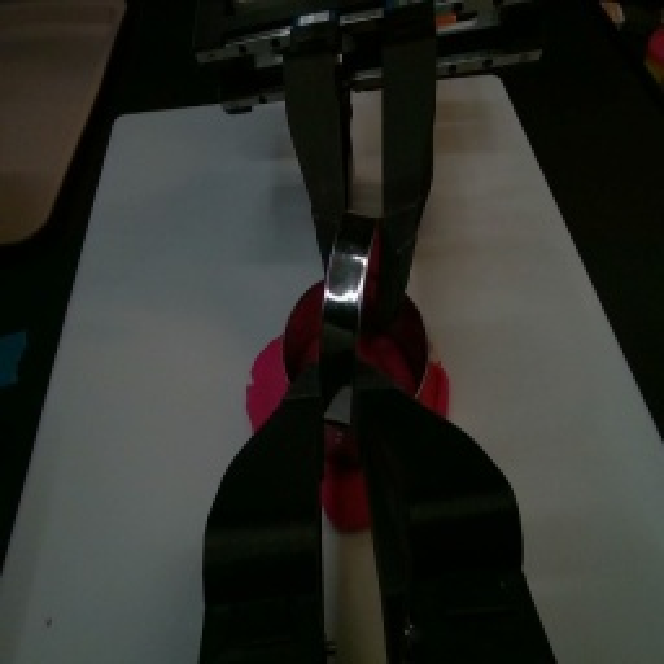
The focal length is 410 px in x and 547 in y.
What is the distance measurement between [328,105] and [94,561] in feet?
0.485

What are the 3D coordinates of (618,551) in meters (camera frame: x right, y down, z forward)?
(0.096, 0.055, 0.135)

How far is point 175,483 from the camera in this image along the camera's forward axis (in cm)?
14.4

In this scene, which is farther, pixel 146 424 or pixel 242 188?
pixel 242 188

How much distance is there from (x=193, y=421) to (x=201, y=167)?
0.325 ft

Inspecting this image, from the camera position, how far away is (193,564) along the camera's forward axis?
0.135m

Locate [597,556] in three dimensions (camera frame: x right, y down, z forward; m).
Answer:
(0.089, 0.056, 0.134)

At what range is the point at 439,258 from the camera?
17.8 centimetres

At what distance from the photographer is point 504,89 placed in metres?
0.219

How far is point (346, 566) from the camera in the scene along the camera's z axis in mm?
137

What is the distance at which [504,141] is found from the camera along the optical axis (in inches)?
8.04

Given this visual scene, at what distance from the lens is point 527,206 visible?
0.189 meters

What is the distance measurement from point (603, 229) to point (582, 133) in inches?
1.87

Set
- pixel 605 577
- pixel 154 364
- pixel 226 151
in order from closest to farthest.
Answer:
1. pixel 605 577
2. pixel 154 364
3. pixel 226 151

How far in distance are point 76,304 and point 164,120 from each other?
0.287 ft

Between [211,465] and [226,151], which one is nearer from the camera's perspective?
[211,465]

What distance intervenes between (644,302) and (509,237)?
0.194ft

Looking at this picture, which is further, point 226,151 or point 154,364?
point 226,151

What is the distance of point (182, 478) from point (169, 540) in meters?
0.016

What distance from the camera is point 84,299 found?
172 mm

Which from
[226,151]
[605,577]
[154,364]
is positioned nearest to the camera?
[605,577]

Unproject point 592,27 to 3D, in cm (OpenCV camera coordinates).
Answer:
(15.7, -13.8, 24.2)

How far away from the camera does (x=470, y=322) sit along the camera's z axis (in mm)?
167
